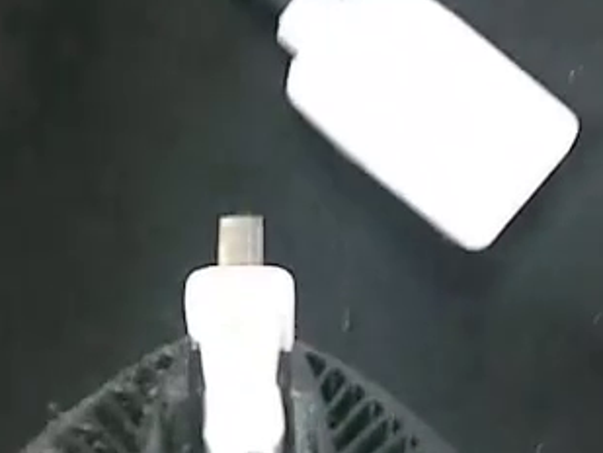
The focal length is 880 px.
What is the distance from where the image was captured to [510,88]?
0.158 metres

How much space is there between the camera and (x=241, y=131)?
177mm

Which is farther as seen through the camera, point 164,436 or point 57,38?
point 57,38

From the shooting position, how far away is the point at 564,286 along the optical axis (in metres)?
0.180

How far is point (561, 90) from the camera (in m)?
0.176

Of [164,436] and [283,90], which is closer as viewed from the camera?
[164,436]

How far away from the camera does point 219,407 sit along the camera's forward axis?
0.399 feet

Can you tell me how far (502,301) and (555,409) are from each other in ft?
0.083

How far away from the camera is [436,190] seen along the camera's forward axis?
0.164m

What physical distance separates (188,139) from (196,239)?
0.066 feet

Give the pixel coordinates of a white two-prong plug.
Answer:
[242, 305]

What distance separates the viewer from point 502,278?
180 mm

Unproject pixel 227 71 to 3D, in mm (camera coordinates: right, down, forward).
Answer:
(-15, -31, 175)

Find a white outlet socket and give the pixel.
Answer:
(430, 129)

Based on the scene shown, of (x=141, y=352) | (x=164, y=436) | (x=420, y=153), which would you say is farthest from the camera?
(x=141, y=352)

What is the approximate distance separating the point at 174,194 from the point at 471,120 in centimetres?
6.0

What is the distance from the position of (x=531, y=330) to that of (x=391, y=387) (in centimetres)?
3.1

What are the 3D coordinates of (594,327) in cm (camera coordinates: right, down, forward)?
(6.0, 2.0, 18.1)

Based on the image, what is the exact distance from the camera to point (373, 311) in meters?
0.181
